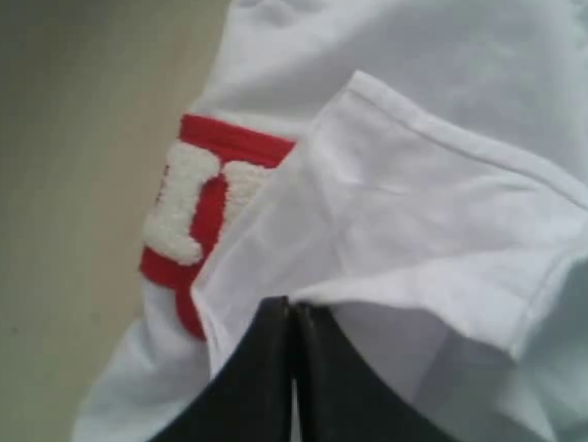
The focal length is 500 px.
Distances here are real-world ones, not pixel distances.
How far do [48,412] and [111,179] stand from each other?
0.368ft

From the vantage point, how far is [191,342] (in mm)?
205

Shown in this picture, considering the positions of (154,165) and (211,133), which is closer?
(211,133)

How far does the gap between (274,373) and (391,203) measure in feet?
0.367

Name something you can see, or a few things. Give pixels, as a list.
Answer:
- red lettering band (212, 142)

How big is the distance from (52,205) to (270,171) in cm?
13.3

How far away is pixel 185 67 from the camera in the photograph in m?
0.248

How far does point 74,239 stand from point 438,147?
0.179m

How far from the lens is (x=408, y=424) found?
0.069 m

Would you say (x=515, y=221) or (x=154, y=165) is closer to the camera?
(x=515, y=221)

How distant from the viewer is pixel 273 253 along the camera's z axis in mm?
189

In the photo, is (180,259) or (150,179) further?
(150,179)

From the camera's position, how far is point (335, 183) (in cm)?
18.5

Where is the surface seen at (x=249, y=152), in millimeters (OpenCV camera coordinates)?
(-17, -27, 196)

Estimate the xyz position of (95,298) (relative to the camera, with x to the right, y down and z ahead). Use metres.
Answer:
(-0.094, 0.037, 0.241)

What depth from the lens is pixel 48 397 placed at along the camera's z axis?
0.790 feet

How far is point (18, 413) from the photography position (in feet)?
0.803

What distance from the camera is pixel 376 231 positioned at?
0.183m
